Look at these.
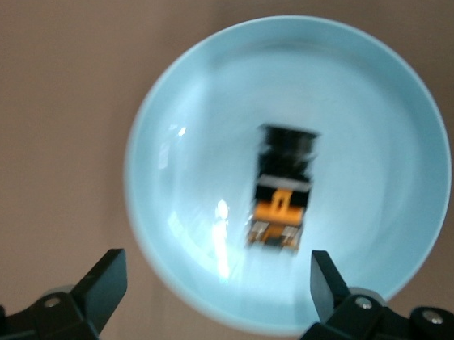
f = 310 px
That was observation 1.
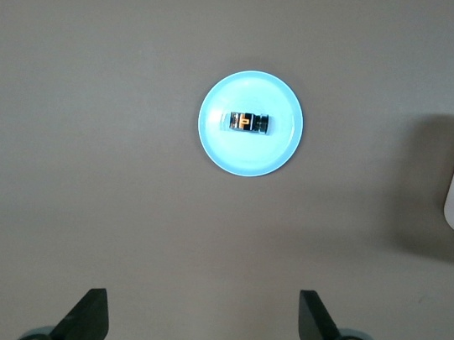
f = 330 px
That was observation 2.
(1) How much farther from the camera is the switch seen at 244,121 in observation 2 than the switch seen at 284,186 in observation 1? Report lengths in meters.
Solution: 0.393 metres
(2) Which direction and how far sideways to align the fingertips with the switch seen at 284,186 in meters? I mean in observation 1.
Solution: right 0.035 metres
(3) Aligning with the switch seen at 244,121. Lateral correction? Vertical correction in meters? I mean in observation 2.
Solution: right 0.045 metres / up 0.136 metres
